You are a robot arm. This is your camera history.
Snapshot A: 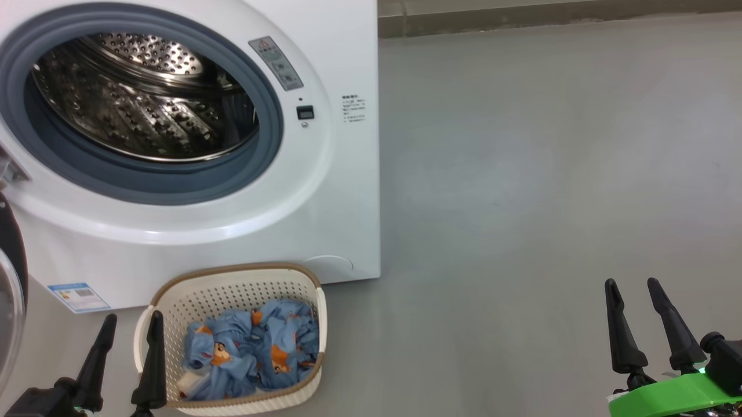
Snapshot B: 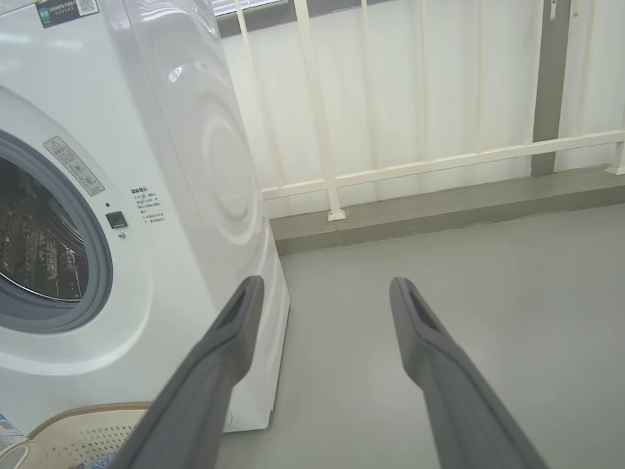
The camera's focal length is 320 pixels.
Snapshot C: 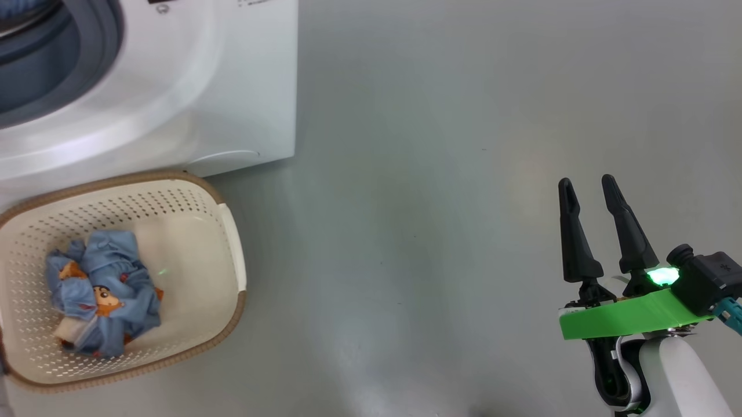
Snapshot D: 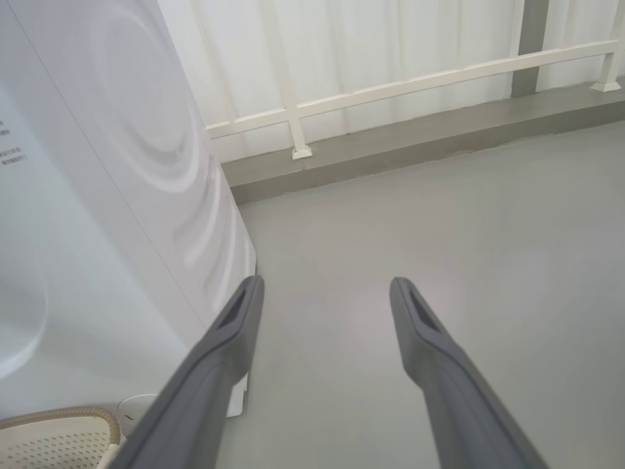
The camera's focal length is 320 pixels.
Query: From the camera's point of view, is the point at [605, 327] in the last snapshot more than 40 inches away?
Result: no
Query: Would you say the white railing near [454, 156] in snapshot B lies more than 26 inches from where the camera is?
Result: yes
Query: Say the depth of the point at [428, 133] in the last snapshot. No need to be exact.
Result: approximately 45 inches
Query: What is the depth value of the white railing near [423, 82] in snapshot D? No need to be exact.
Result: approximately 44 inches
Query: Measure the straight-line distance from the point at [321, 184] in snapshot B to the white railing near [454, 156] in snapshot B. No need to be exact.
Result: approximately 21 inches
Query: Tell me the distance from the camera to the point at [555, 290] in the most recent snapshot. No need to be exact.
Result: approximately 23 inches
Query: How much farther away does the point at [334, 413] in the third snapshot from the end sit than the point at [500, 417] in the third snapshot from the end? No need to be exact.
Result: approximately 22 inches
